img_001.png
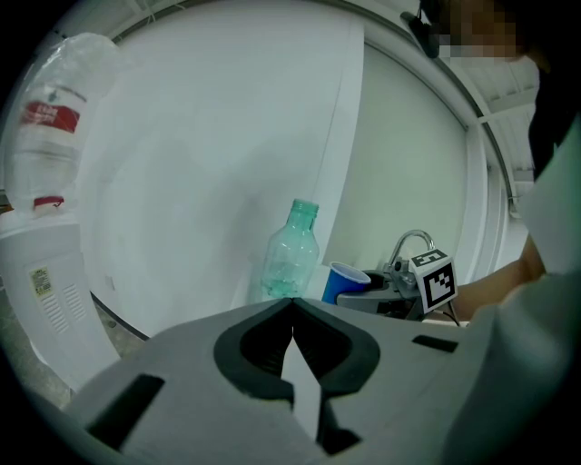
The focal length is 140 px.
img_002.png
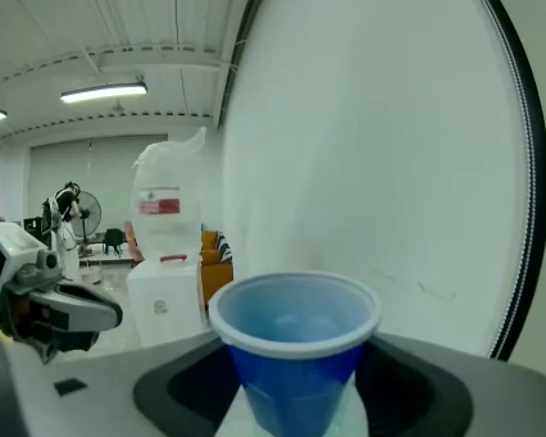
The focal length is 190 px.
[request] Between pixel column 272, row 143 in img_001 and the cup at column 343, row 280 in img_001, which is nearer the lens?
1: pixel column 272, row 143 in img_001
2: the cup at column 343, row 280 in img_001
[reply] 2
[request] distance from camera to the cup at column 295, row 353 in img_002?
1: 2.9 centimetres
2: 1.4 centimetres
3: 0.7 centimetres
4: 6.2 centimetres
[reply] 4
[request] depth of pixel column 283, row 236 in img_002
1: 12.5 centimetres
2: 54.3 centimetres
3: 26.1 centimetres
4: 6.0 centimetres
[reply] 2
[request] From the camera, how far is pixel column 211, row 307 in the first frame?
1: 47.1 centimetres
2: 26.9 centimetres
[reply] 1
